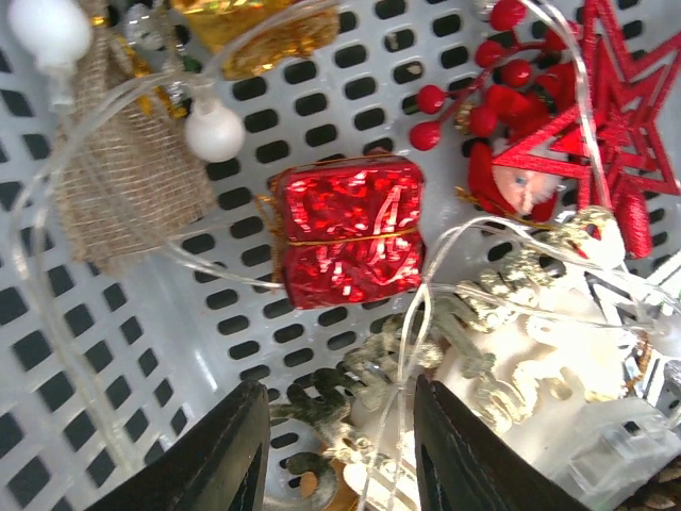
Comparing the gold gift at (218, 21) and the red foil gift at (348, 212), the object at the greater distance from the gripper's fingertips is the gold gift.
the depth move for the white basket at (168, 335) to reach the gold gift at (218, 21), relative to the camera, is closer
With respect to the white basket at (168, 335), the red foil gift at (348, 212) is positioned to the right in the frame.
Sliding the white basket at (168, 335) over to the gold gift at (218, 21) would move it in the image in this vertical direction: up.
